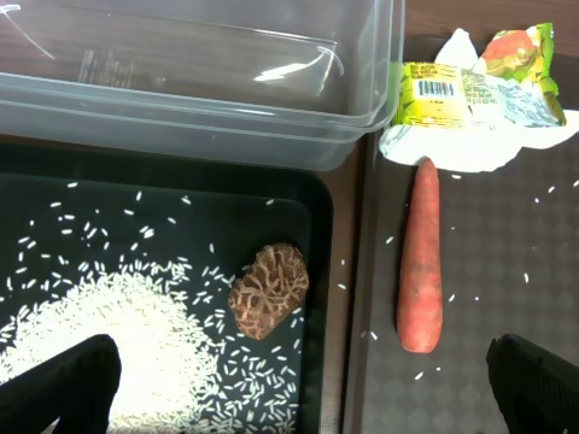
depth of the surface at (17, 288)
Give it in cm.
26.5 cm
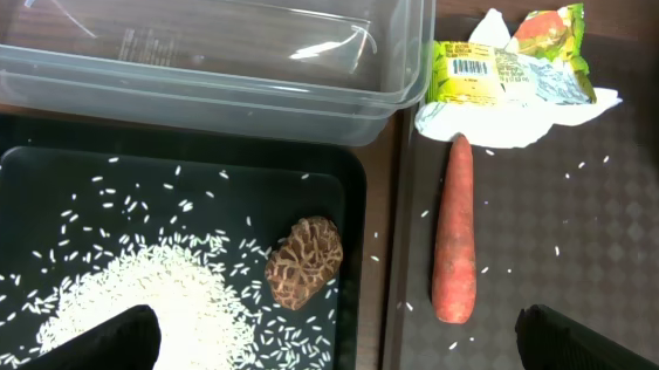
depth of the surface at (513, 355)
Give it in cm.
26.0 cm
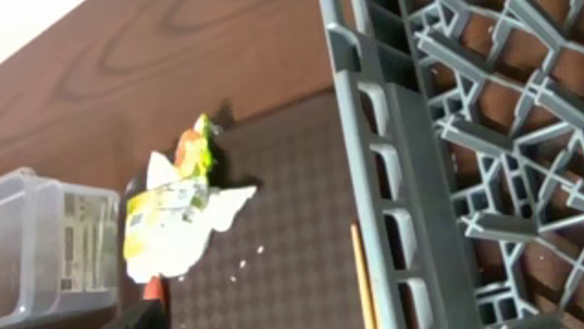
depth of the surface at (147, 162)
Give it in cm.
62.3 cm
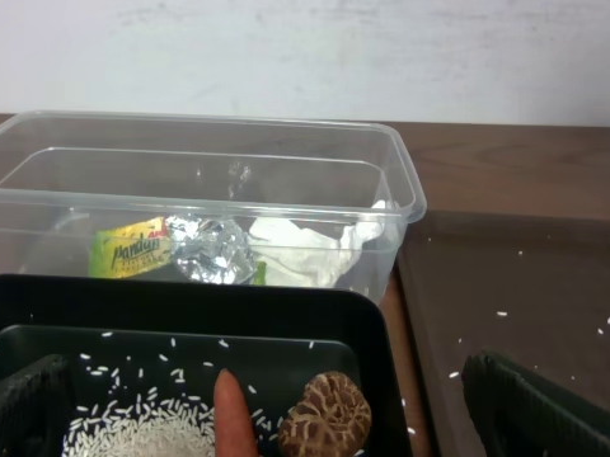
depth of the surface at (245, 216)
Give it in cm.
24.2 cm
